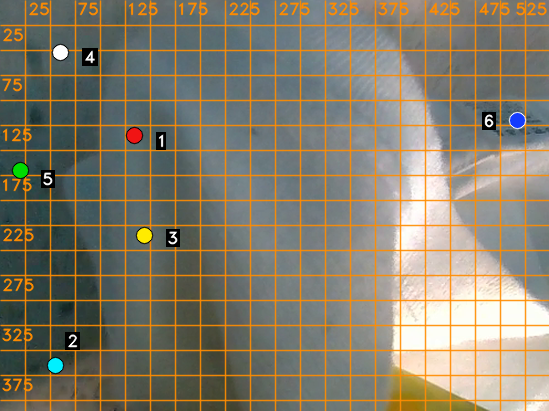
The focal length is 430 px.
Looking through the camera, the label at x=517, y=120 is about 13 cm away.
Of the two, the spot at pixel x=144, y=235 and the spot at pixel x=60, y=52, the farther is the spot at pixel x=60, y=52.
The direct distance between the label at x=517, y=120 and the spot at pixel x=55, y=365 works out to 14 cm.
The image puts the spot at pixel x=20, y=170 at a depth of 9 cm.
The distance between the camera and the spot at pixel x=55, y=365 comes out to 10 cm.
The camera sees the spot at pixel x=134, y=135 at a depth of 6 cm.
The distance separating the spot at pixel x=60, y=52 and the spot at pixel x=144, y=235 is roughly 5 cm.
